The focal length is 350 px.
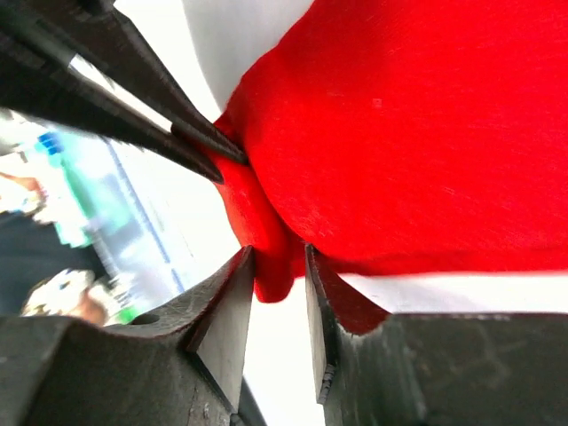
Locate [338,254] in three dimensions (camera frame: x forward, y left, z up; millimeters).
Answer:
(127, -17, -16)

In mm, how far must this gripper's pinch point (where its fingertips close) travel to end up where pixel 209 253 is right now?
130

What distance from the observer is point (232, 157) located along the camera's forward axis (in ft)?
0.464

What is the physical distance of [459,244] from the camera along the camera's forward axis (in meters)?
0.096

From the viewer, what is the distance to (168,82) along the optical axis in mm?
113

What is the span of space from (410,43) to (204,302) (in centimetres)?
8.3

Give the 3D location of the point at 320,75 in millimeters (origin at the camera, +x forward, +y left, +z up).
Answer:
(109, -9, 42)

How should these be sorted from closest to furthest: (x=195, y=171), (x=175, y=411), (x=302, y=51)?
(x=175, y=411) < (x=302, y=51) < (x=195, y=171)

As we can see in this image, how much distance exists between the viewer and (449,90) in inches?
3.30

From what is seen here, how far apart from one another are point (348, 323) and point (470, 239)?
0.045 meters

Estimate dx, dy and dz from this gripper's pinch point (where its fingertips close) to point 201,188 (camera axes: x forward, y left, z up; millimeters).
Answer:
(77, 53, 33)

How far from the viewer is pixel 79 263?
3.367ft

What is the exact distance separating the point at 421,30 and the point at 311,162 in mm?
53

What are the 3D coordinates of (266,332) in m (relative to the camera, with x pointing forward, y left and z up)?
(0.245, 0.017, -0.085)

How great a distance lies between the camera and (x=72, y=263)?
1.020 metres

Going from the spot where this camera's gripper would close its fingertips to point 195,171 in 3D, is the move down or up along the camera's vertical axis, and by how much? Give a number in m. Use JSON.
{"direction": "up", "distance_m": 0.034}

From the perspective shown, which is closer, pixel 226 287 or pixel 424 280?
pixel 226 287

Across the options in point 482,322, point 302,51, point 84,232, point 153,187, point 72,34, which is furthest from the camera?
point 84,232

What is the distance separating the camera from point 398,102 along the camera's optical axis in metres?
0.094

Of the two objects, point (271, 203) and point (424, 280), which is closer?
point (424, 280)

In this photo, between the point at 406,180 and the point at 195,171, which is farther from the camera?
the point at 195,171

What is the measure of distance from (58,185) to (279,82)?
618mm

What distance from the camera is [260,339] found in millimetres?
260

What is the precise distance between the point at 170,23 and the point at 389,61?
5.09 inches

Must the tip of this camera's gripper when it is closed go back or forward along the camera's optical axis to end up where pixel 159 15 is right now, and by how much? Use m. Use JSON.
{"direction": "forward", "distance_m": 0.028}

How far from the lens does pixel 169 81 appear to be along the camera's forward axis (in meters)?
0.113

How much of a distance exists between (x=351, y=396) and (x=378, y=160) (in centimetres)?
6.9
